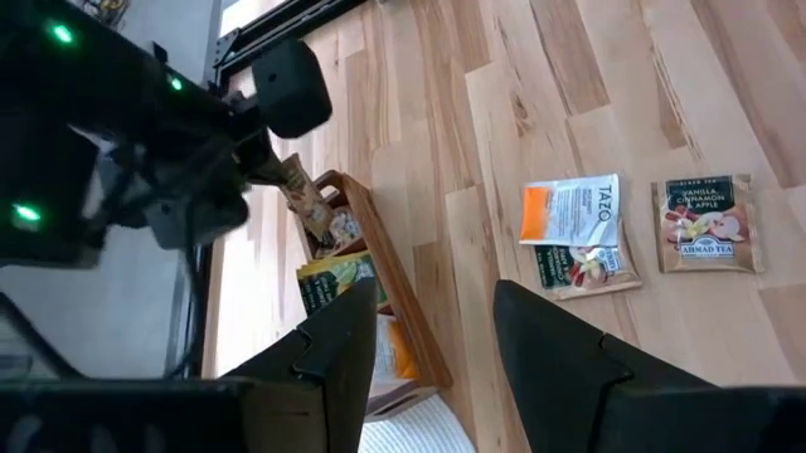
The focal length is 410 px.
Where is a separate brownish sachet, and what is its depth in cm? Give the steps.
Location: (707, 228)
Edge pixels: (702, 177), (711, 270)
Span in pixels = sqrt((711 - 702)^2 + (270 - 177)^2) = 93 px
Actual span ≈ 7.5 cm
Distance = focal length * actual span / span in pixels = 410 * 7.5 / 93 = 33.1 cm
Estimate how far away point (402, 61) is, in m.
0.530
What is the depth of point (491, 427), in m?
0.346
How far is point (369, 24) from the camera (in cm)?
58.4
